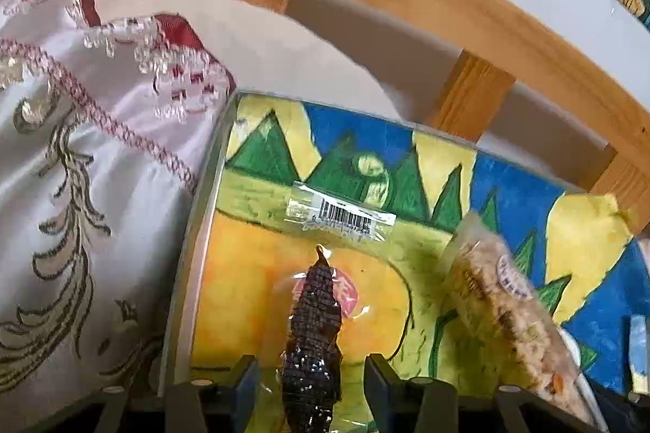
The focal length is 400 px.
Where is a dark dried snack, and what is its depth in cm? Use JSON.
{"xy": [311, 357], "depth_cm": 15.4}
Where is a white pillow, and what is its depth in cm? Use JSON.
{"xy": [254, 32], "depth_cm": 23.0}
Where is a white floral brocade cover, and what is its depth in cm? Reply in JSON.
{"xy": [10, 194], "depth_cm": 13.9}
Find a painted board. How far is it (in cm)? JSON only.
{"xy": [498, 194], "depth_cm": 27.9}
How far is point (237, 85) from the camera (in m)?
0.22
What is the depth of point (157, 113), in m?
0.20
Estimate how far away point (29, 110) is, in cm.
13.8
